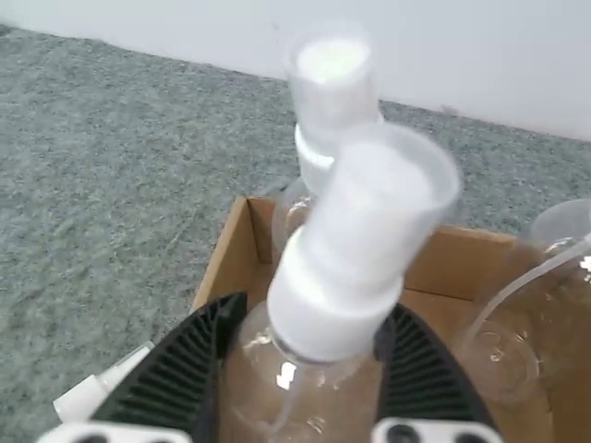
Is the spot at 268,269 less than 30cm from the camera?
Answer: Yes.
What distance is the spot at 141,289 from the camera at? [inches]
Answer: 8.5in.
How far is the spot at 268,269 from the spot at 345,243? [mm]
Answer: 155mm.
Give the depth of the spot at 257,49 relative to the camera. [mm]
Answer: 322mm.
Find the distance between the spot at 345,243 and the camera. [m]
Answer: 0.069m.
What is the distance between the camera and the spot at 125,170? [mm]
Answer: 264mm.
